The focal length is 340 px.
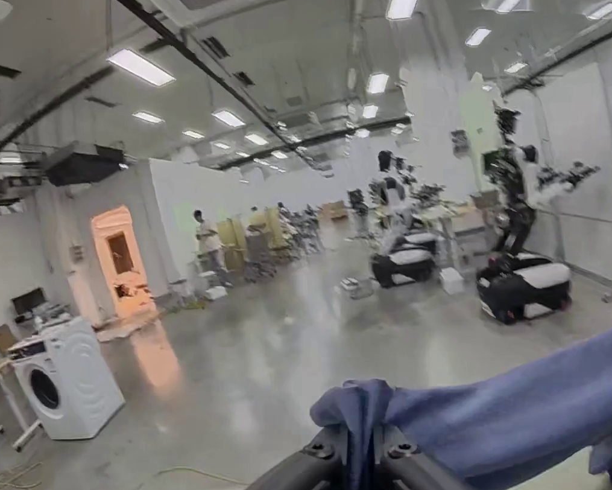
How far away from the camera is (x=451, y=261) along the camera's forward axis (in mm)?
3901

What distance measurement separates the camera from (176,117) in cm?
694.2

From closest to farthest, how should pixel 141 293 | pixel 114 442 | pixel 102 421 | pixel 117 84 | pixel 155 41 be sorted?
pixel 114 442 → pixel 102 421 → pixel 155 41 → pixel 117 84 → pixel 141 293

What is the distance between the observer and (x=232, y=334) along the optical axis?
385.4 cm

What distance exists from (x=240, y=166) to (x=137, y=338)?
422.5cm

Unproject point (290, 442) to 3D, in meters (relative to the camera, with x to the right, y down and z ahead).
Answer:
(-0.110, 1.040, 1.621)

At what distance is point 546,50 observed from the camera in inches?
244.86

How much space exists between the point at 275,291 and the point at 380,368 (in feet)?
10.841

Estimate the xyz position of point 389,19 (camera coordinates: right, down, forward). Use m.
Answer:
(1.015, -3.148, 3.999)

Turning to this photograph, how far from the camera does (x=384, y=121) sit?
22.191 ft

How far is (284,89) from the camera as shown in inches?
289.51

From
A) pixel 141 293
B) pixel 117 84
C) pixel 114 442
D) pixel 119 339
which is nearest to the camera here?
pixel 114 442

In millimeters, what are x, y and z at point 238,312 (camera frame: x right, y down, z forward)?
(-970, 932, 4750)

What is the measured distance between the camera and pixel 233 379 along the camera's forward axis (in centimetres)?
263.8

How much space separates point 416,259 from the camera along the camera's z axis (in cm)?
375.6

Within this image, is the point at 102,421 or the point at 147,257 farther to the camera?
the point at 147,257

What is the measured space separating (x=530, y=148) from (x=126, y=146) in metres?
7.360

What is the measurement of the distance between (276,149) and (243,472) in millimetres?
6634

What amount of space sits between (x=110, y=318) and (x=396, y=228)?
6.173m

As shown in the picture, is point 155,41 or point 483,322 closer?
point 483,322

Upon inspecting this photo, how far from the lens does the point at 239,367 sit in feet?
9.329

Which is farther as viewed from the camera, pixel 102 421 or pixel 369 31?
pixel 369 31

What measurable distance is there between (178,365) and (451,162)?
5.034m
